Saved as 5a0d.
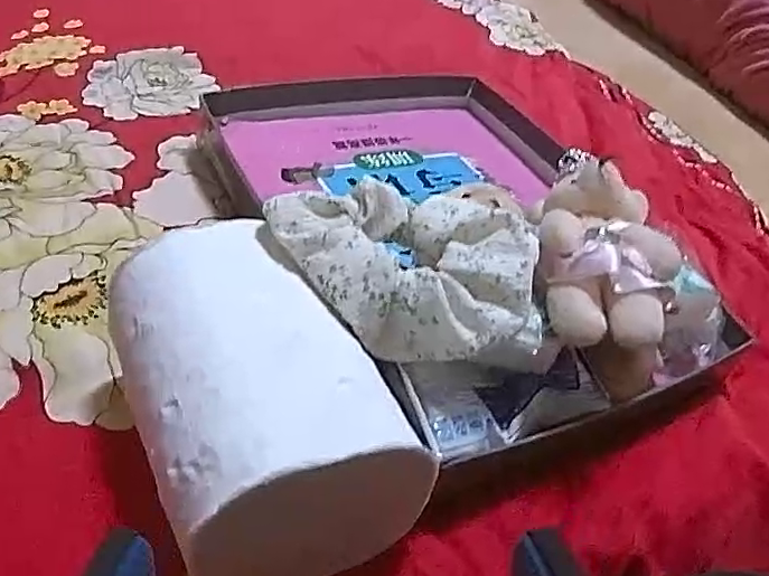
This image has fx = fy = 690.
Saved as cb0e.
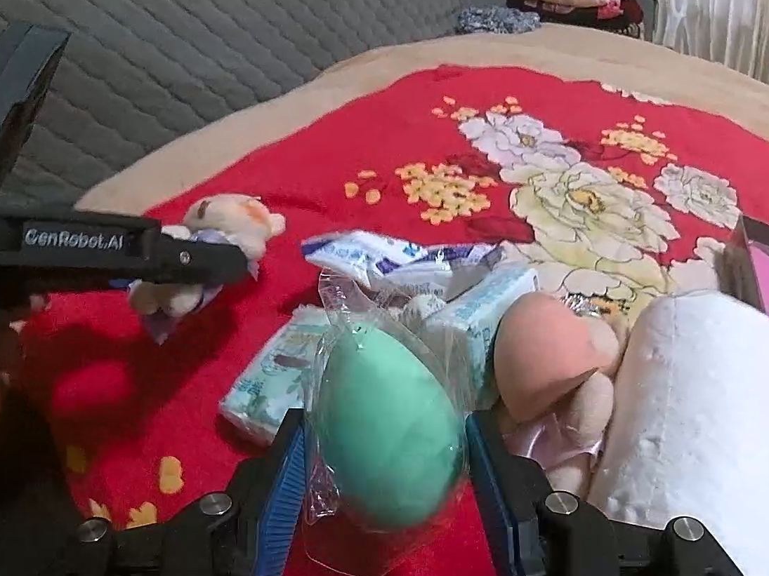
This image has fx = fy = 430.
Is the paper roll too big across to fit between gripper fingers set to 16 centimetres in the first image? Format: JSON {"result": false}
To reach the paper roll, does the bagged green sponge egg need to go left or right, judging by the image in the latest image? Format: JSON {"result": "right"}
